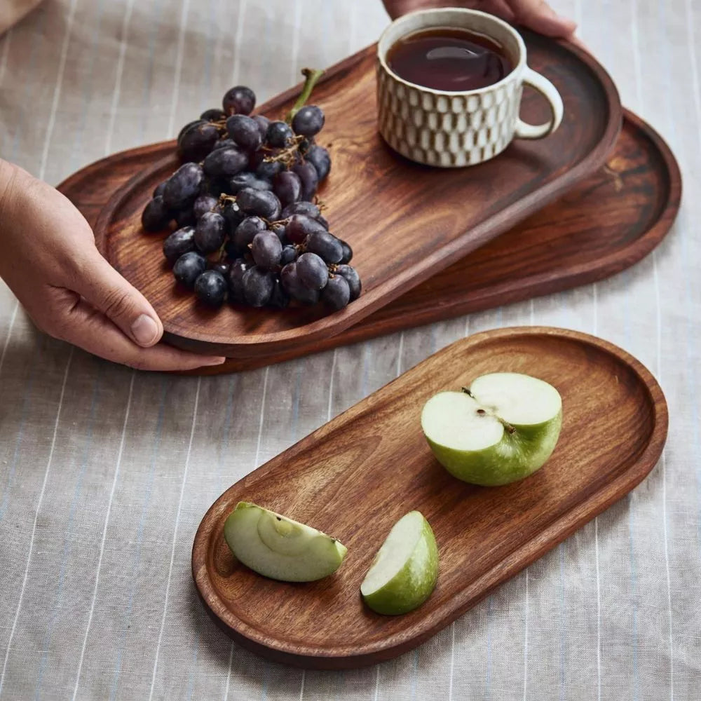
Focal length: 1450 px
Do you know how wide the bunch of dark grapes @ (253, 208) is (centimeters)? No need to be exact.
Just about 13 cm.

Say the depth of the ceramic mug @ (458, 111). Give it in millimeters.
878 mm from the camera.

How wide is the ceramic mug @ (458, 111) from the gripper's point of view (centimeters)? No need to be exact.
Looks like 11 cm.

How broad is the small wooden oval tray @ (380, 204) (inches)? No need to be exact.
Somewhere near 6 in.

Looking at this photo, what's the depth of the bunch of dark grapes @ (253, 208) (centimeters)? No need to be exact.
It's 84 cm away.

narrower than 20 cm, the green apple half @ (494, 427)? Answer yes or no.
Yes

